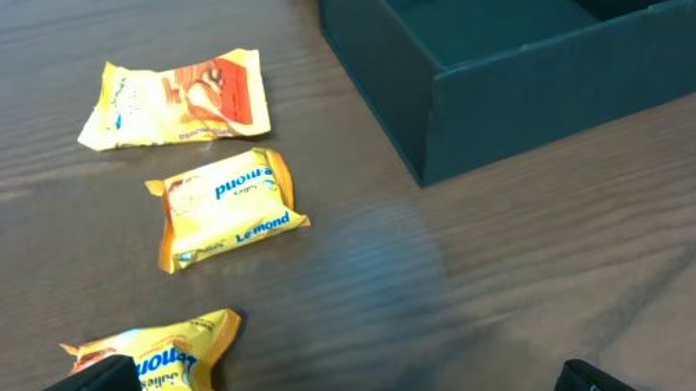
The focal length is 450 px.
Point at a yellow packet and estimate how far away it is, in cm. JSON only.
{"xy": [196, 103], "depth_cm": 28.0}
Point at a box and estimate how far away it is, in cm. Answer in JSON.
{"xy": [498, 60], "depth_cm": 20.3}
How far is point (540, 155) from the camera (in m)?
0.27
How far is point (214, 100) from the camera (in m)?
0.28
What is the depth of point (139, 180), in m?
0.28
